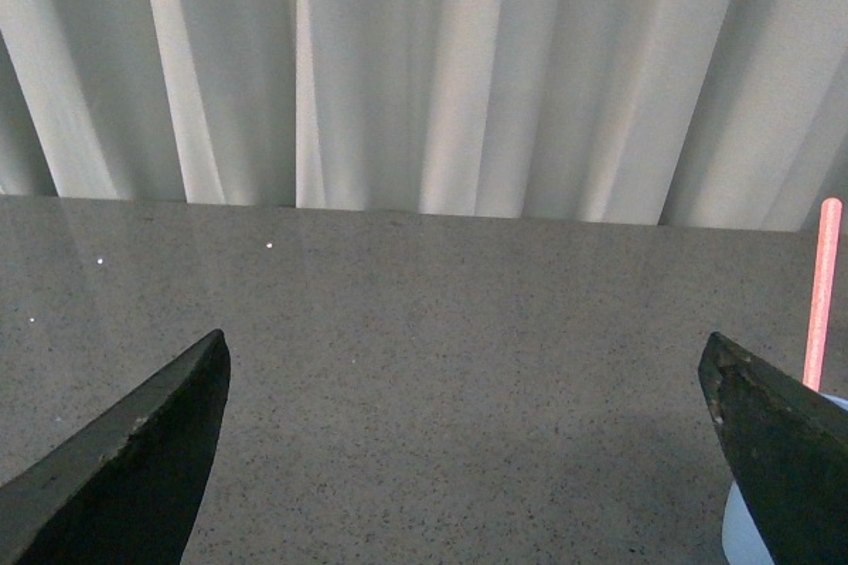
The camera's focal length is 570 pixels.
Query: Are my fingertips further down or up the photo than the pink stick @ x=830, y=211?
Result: down
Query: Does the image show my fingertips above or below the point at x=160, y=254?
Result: below
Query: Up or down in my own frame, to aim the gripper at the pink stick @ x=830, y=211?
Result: down
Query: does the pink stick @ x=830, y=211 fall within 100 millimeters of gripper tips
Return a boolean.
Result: false
